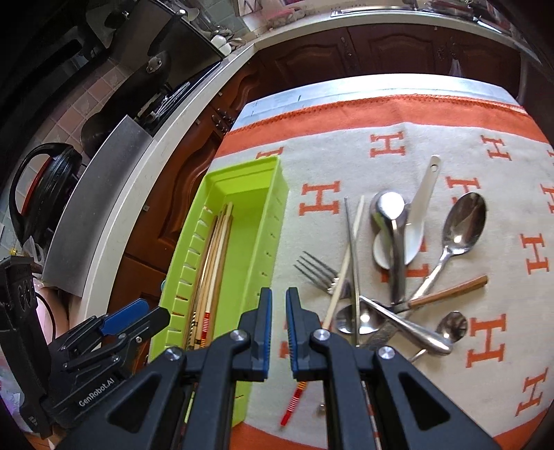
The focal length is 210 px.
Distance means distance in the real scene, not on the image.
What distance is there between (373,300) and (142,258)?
373 millimetres

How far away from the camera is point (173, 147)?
354 millimetres

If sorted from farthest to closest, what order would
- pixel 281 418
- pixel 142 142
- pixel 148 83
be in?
pixel 148 83
pixel 142 142
pixel 281 418

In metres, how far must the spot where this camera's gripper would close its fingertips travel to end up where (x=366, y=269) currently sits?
0.093

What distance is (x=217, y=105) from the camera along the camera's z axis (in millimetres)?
463

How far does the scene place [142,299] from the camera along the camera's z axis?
7.00 inches

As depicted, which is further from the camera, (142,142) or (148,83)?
(148,83)

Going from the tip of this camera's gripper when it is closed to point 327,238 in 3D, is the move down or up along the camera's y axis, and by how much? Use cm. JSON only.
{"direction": "up", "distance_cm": 3.7}

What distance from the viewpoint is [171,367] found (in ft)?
0.186

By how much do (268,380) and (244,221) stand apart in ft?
0.614

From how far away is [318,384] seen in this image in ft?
0.491

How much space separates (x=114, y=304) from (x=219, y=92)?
0.554 metres

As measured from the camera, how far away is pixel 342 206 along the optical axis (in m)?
0.215

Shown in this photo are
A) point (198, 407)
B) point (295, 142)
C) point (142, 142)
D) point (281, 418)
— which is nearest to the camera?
point (198, 407)

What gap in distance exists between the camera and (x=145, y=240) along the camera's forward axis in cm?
33.8

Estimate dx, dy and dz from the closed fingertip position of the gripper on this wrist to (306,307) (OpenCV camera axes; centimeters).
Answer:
(2.6, 2.7, 5.8)

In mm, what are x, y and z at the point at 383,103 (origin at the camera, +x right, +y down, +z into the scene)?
(167, -214, 254)

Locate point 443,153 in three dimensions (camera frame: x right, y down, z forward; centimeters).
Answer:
(20.0, -10.3, 18.2)

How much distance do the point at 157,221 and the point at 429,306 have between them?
1.415 ft

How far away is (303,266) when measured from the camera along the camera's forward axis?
0.207 meters

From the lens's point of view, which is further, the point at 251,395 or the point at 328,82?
the point at 328,82

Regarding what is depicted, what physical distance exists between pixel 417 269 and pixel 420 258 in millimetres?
10

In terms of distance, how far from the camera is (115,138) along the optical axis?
0.282 m

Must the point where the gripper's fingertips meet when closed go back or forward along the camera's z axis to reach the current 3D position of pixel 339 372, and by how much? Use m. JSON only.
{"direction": "back", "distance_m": 0.072}

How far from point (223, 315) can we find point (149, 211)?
25.4cm

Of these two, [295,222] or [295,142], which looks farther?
[295,142]

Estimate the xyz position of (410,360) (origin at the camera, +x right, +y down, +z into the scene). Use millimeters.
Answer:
(106, 97, 125)
